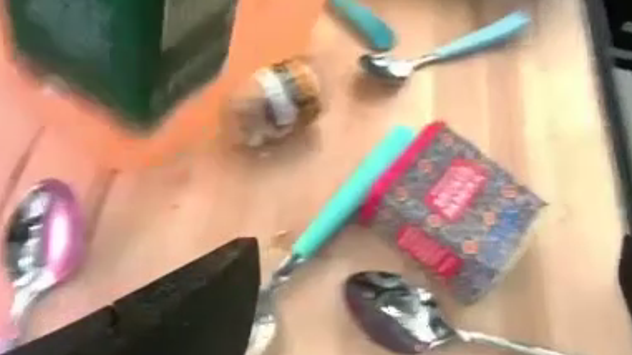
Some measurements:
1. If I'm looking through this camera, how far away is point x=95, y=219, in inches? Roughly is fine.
roughly 12 in
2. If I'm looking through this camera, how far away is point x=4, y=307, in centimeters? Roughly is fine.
roughly 27 cm
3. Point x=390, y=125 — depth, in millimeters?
roughly 353 mm
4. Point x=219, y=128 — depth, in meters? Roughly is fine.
roughly 0.33 m
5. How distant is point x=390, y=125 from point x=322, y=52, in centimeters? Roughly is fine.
roughly 7 cm
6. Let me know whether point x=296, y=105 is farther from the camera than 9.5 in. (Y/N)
Y
